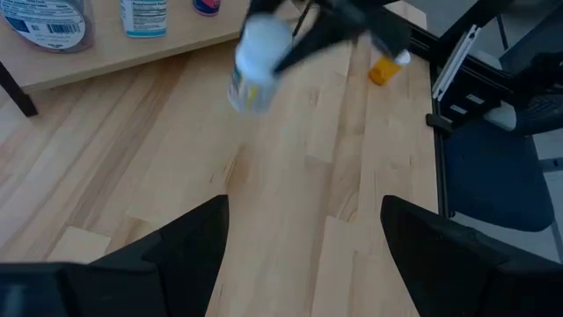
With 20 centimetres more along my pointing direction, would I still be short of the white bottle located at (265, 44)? no
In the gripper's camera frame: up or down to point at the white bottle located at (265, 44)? up
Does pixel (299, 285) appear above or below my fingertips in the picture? below
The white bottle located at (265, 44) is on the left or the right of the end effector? left
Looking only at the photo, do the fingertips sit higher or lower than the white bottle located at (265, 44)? lower
